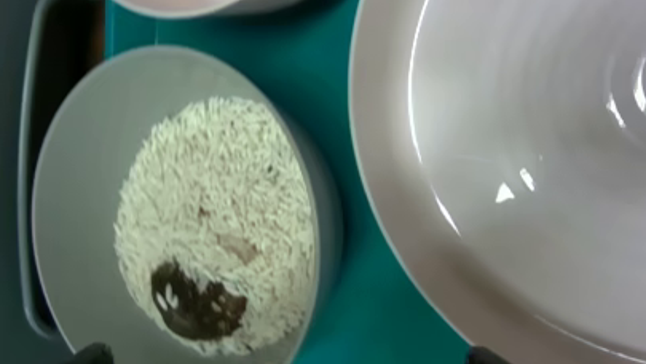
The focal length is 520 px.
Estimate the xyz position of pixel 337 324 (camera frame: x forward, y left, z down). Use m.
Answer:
(0.190, -0.005, 0.052)

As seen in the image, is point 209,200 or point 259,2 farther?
point 209,200

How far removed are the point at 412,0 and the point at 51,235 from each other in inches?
6.05

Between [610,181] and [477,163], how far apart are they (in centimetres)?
3.6

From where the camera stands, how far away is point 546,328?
0.514 ft

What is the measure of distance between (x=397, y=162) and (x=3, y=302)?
6.70 inches

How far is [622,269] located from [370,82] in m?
0.090

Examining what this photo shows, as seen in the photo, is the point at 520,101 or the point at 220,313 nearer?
the point at 520,101

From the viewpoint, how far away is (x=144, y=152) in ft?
0.678

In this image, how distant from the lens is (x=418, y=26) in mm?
167

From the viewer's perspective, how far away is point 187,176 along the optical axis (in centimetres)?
19.5

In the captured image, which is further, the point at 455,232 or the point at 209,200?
the point at 209,200

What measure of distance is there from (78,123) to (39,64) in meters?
0.048

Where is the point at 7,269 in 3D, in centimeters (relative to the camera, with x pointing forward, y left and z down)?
(20.5, 13.1, 3.6)

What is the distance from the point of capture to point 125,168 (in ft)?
0.682

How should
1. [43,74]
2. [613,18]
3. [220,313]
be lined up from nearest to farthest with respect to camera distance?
[613,18], [220,313], [43,74]

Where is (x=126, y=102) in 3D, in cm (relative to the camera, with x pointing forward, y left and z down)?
(18.5, 7.2, -2.9)

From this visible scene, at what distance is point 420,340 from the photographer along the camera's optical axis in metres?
0.178

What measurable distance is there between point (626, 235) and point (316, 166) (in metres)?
0.090

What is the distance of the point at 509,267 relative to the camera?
0.535 ft

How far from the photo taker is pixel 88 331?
7.40 inches

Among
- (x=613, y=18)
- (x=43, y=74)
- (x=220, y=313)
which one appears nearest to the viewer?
(x=613, y=18)

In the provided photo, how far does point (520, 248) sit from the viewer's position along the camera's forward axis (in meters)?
0.162
